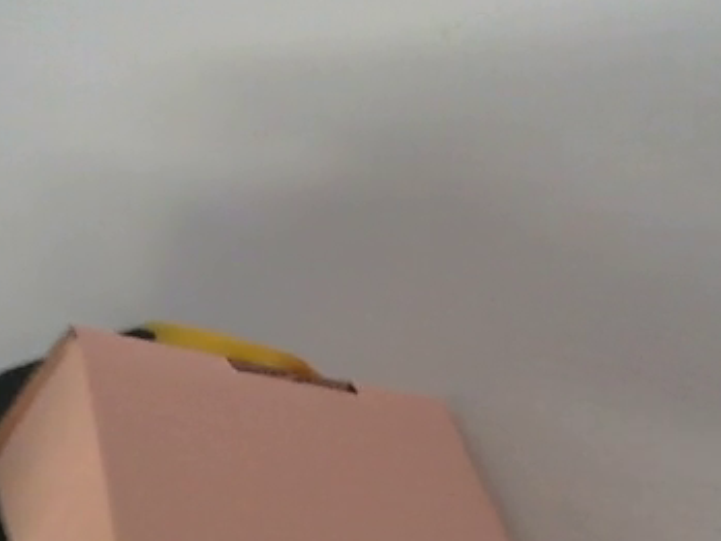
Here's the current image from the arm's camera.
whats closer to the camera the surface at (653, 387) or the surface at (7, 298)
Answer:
the surface at (653, 387)
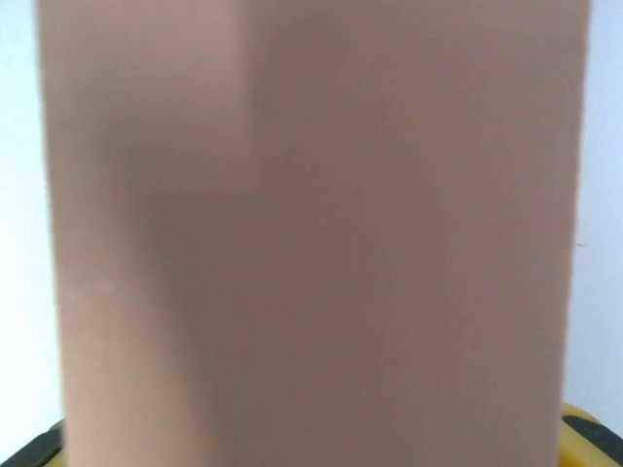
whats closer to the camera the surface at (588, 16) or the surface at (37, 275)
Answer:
the surface at (37, 275)
